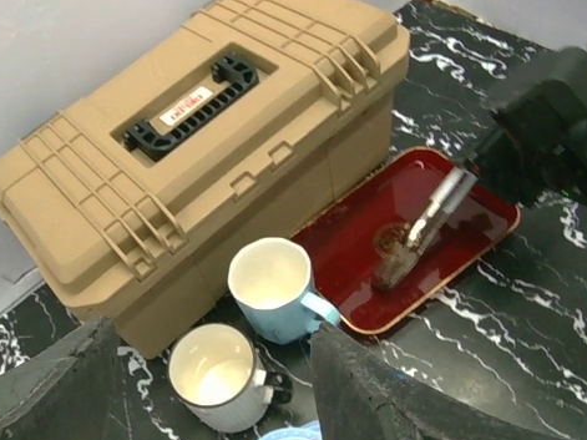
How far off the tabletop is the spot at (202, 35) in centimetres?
~21.4 cm
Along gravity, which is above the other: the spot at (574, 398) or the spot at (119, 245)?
the spot at (119, 245)
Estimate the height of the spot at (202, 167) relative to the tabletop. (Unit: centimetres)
~21.0 cm
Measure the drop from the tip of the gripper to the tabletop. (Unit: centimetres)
~43.1 cm
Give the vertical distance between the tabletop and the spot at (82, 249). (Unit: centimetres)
~21.6 cm
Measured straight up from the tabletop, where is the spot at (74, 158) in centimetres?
~21.5 cm
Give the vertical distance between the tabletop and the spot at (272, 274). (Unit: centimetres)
~10.6 cm
